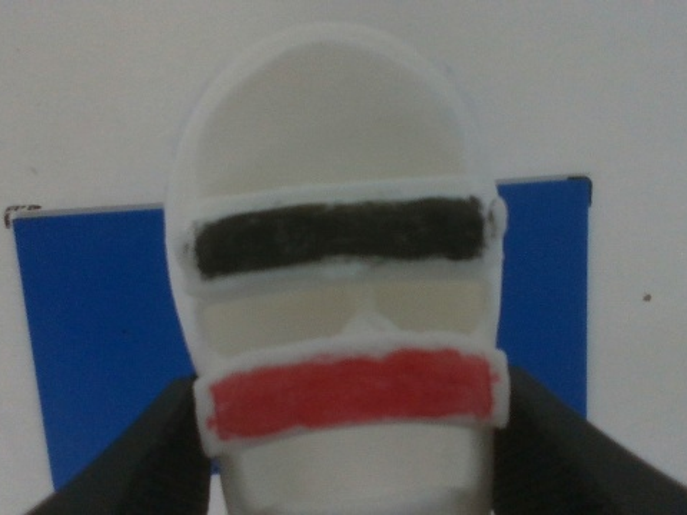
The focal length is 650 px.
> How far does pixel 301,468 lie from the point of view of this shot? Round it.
~9 cm
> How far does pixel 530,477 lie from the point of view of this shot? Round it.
~10 cm
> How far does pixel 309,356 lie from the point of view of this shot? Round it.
~9 cm
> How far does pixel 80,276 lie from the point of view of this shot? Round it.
~21 cm
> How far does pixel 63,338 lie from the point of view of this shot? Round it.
~22 cm
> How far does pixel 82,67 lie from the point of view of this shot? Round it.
~20 cm
